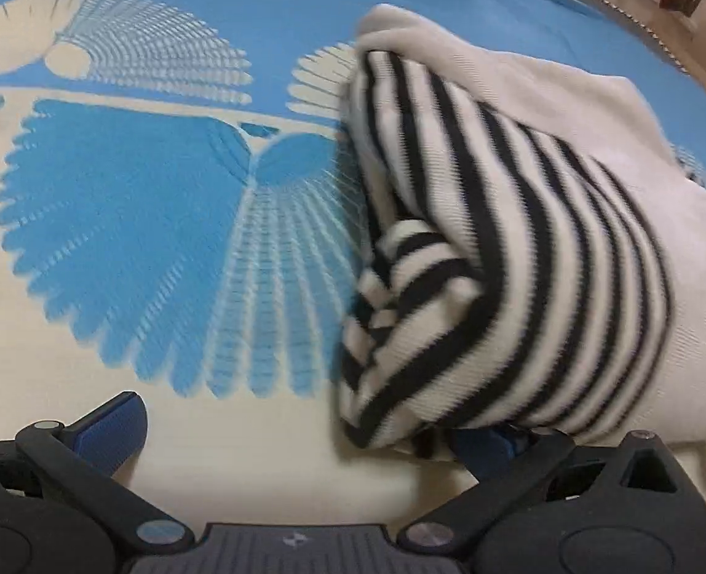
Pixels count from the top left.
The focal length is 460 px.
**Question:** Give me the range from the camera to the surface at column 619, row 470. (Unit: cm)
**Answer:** Approximately 7.4 centimeters.

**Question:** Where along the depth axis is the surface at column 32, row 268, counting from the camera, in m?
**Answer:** Approximately 0.156 meters.

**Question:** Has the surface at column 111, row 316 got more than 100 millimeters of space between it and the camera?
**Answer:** yes

